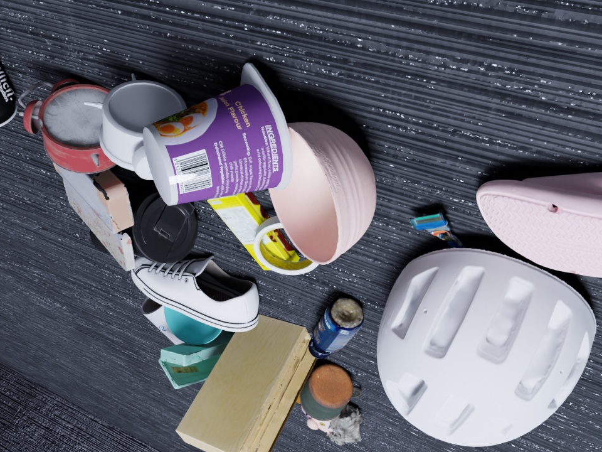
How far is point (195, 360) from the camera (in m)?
1.042
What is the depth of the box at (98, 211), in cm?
85.0
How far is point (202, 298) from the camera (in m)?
0.923
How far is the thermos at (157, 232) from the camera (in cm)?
91.4
